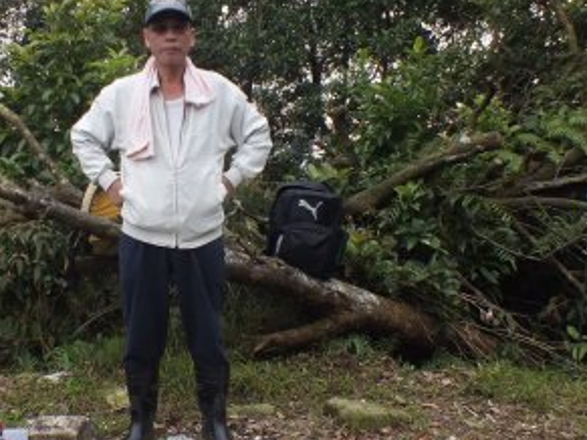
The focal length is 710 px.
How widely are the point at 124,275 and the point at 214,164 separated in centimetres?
59

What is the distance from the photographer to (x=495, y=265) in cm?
509

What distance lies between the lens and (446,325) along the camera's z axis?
4.86 metres

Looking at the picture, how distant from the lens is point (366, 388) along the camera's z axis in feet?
13.1

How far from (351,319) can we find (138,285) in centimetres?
199

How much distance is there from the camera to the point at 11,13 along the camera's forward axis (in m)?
10.8

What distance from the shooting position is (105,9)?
5.80 meters

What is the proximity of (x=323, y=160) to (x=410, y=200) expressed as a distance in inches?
52.4

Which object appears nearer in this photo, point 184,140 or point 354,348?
point 184,140

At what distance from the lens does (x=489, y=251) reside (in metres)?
5.08

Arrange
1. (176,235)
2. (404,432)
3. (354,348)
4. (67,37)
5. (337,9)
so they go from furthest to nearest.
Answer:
(337,9) > (67,37) > (354,348) > (404,432) > (176,235)

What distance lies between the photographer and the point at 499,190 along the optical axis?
5.29 metres

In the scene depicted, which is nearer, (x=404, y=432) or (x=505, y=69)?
(x=404, y=432)

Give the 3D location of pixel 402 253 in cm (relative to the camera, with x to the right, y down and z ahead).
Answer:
(73, 22, 505)

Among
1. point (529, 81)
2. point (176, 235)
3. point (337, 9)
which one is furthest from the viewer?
point (337, 9)

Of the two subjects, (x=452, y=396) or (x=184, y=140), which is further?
(x=452, y=396)

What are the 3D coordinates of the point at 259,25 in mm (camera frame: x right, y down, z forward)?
(-568, -3174, 11520)

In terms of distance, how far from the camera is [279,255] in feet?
14.3

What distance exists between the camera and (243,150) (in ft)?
9.77

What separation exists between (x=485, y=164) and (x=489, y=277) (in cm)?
80

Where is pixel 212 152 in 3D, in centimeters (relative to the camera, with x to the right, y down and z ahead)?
(-32, -27, 283)

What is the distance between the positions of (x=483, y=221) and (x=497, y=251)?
0.72 feet

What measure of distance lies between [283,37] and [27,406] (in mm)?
8794
